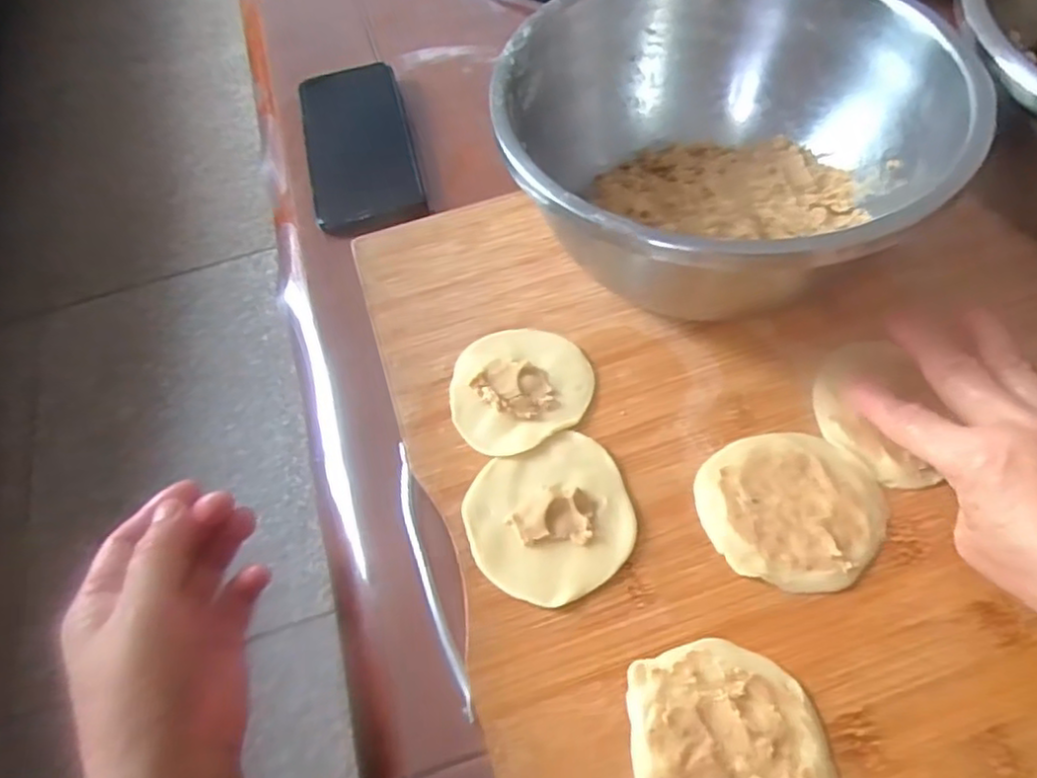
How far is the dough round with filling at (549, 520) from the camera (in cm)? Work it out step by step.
Edges: (471, 555), (628, 493)
Real span across the line of sight ~ 8.0 cm
Span in pixels = sqrt((628 - 471)**2 + (555 - 493)**2) = 169 px
Focal length ~ 690 px
Depth = focal length * real span / span in pixels = 690 * 8.0 / 169 = 32.7 cm
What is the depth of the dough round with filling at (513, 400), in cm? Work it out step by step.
Edges: (448, 392), (594, 392)
Real span across the line of sight ~ 7.8 cm
Span in pixels = 594 - 448 = 146 px
Depth = focal length * real span / span in pixels = 690 * 7.8 / 146 = 36.9 cm
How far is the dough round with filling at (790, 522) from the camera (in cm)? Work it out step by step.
Edges: (696, 512), (887, 512)
Real span across the line of sight ~ 8.9 cm
Span in pixels = 887 - 696 = 191 px
Depth = focal length * real span / span in pixels = 690 * 8.9 / 191 = 32.2 cm
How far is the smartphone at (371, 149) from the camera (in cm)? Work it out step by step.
Edges: (337, 71), (376, 230)
Real span across the line of sight ~ 12.2 cm
Span in pixels = sqrt((376 - 337)**2 + (230 - 71)**2) = 164 px
Depth = focal length * real span / span in pixels = 690 * 12.2 / 164 = 51.3 cm
